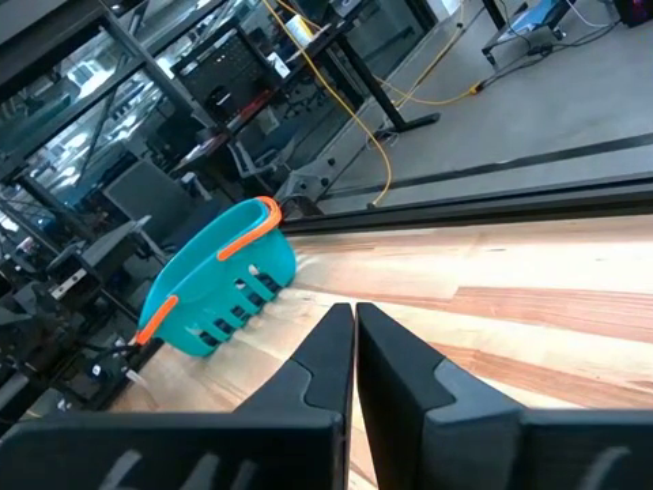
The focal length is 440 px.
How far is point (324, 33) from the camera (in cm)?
271.6
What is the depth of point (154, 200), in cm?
319.0
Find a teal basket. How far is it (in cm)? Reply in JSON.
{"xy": [219, 286], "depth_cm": 53.4}
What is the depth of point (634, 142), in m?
1.635
